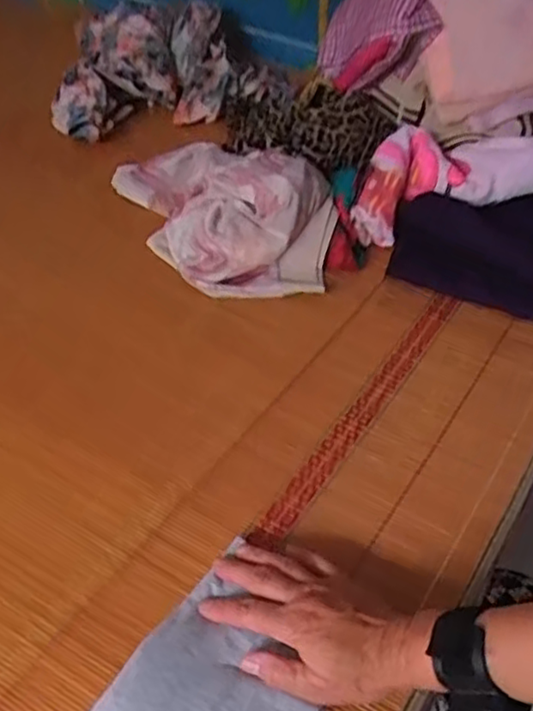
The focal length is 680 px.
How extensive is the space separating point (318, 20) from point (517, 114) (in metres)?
0.387

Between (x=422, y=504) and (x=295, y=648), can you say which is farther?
(x=422, y=504)

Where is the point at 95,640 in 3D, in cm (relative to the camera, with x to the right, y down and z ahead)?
(-12.8, 21.3, 49.6)

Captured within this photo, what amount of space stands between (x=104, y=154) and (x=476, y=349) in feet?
1.967

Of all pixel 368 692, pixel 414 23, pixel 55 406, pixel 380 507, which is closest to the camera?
pixel 368 692

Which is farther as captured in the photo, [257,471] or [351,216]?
[351,216]

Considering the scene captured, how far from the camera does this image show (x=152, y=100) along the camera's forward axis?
1.068m

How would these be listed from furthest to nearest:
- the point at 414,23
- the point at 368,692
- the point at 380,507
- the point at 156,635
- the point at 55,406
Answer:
the point at 414,23 > the point at 55,406 > the point at 380,507 > the point at 156,635 > the point at 368,692

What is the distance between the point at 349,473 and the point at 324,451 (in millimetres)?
31

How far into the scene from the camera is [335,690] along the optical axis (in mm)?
428

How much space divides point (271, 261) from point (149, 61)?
1.482 feet

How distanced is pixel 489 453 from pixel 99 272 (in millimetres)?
478

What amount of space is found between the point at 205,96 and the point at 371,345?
0.501m

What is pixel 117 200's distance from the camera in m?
0.911

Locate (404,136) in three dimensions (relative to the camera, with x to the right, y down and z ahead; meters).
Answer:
(0.167, -0.260, 0.829)

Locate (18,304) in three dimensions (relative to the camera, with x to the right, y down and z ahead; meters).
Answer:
(-0.269, -0.053, 0.763)

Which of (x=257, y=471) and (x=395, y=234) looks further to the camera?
(x=395, y=234)

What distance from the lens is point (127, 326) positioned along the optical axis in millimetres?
726

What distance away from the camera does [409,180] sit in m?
0.823

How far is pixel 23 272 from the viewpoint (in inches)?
31.81

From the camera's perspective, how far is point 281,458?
62.5 cm

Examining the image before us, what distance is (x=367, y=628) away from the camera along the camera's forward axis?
44.1cm

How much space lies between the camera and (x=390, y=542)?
1.811ft
